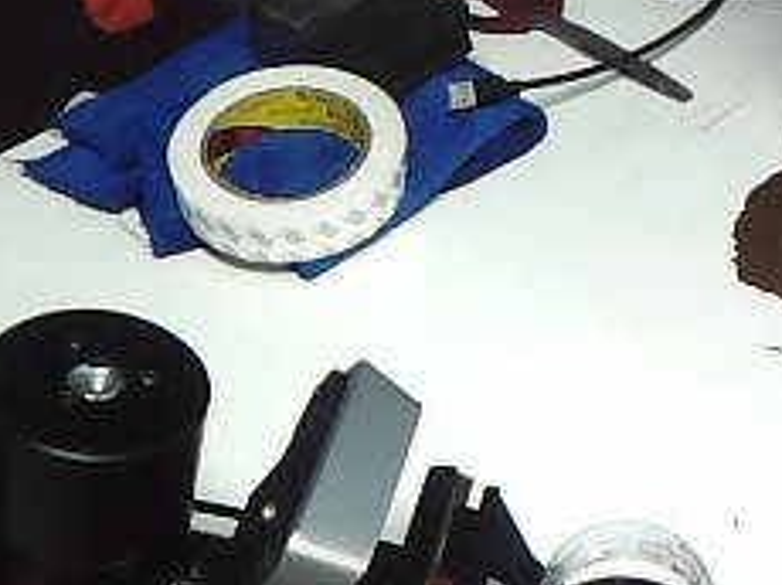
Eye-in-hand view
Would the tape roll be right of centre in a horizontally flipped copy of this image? yes
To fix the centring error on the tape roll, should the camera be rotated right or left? left
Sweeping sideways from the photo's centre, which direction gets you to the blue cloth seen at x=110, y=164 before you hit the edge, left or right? left
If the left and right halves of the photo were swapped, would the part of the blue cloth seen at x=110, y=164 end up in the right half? yes
